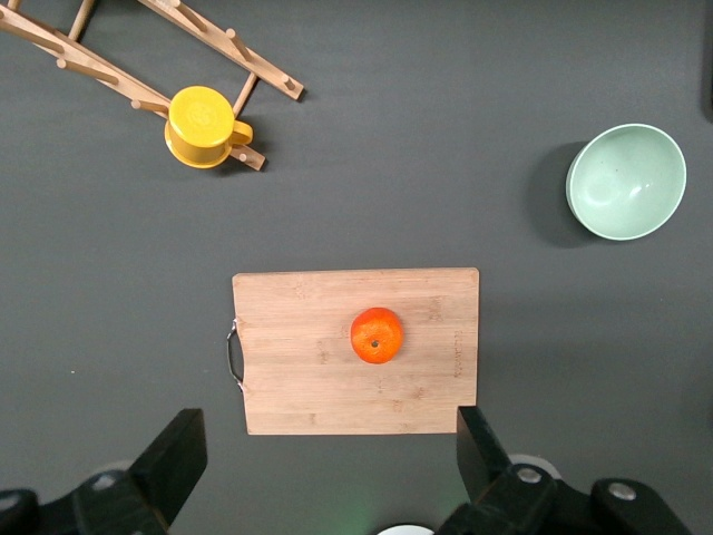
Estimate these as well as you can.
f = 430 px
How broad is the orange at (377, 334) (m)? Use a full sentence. The orange at (377, 334) has a width of 0.067 m.
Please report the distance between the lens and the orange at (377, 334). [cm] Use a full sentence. From where the picture was taken, the orange at (377, 334) is about 53.4 cm away.
